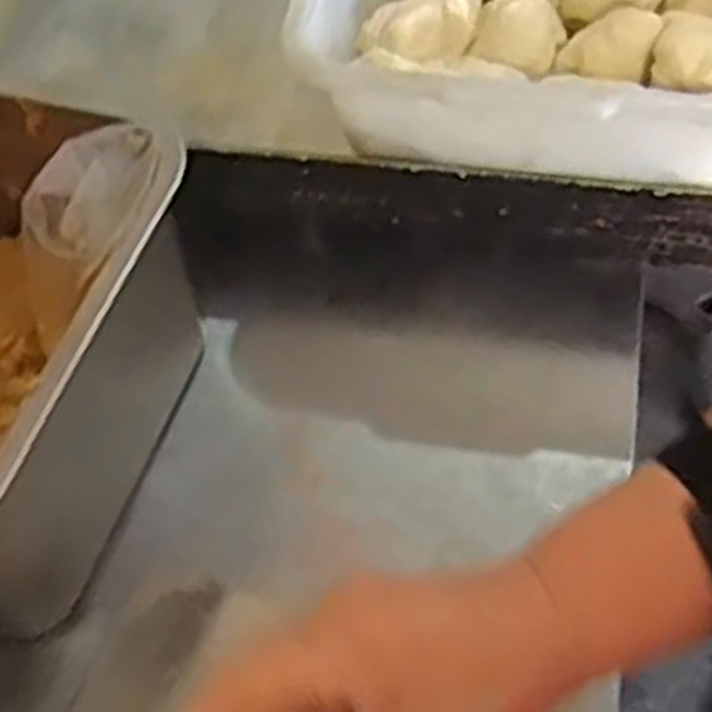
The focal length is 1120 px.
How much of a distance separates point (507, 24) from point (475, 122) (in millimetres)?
112

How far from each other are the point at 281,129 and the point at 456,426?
219 millimetres

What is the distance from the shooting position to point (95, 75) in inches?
30.15

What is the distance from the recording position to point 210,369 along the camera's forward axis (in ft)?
2.233

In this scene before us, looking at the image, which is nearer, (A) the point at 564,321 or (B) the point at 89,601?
(B) the point at 89,601

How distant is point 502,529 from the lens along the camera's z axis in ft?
1.880

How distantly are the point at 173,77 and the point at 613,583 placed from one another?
20.55 inches

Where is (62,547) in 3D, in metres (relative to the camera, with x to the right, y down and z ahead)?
(-0.143, 0.095, 0.566)

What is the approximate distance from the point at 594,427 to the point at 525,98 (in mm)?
249

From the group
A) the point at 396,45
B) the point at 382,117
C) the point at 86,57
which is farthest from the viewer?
the point at 86,57

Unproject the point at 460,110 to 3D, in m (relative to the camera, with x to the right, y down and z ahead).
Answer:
(0.053, -0.121, 0.551)

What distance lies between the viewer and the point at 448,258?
0.681 metres

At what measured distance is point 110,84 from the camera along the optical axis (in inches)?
30.02

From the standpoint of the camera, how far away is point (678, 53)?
2.024 feet

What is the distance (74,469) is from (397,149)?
24.0 cm

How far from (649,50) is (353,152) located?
177 mm

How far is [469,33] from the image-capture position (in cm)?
64.6

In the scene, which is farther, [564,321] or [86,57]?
[86,57]

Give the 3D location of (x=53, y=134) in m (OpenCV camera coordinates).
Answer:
(-0.154, -0.114, 0.597)

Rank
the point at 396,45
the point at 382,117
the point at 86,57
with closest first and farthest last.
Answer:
1. the point at 382,117
2. the point at 396,45
3. the point at 86,57

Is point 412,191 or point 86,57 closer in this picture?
point 412,191

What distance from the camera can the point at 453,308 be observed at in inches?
27.78

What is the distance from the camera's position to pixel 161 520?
2.073 ft
